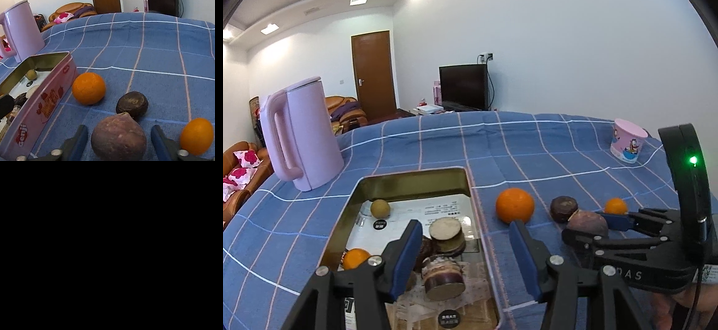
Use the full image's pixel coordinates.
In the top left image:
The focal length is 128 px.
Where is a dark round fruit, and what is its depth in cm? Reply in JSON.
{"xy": [132, 104], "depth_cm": 13.8}
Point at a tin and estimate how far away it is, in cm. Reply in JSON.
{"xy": [44, 109], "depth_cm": 15.6}
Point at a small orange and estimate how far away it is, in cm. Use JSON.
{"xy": [196, 139], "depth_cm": 9.5}
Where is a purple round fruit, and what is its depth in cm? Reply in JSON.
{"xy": [119, 142], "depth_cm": 8.9}
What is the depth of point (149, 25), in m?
0.284
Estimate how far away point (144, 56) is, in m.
0.245
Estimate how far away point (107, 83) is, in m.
0.200
